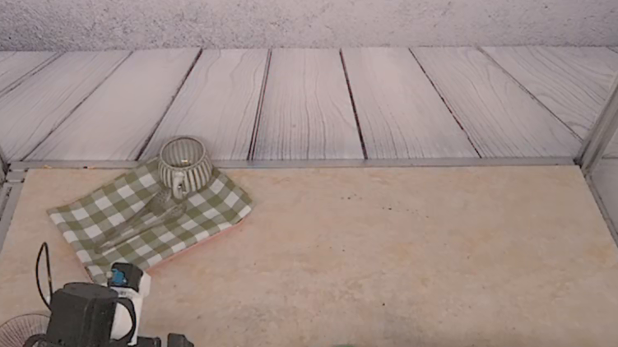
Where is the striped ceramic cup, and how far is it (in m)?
(185, 168), 1.131 m
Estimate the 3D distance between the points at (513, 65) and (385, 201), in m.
0.330
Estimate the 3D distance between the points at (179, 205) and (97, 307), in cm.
53.3
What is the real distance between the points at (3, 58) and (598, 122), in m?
1.103
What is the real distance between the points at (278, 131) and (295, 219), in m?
0.188
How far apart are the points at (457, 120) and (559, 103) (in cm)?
18.9
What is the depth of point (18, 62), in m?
1.092
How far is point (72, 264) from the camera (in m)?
1.080
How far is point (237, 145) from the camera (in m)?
1.245
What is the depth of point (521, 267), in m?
1.079
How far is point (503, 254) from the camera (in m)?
1.088
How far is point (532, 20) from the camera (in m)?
1.040
